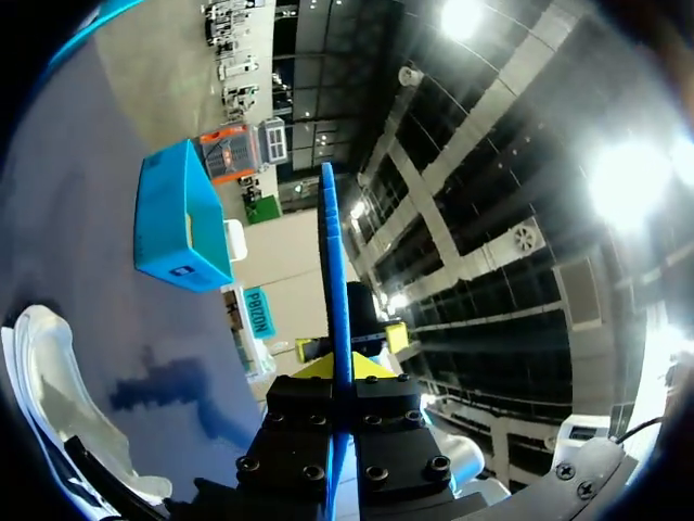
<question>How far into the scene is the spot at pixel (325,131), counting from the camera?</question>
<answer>25.4 feet.</answer>
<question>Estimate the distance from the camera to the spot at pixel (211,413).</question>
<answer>1.4 feet.</answer>
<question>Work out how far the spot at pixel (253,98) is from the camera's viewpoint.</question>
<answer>17.6 feet.</answer>
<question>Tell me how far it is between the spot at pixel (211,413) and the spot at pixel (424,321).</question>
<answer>27.5 feet.</answer>
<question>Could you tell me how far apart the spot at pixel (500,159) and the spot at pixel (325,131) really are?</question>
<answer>20.6 feet.</answer>
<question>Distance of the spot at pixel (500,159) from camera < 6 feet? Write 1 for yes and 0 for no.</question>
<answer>0</answer>
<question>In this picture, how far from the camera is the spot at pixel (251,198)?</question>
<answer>28.6 feet.</answer>
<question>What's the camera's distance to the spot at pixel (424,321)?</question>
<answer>26.1 feet.</answer>
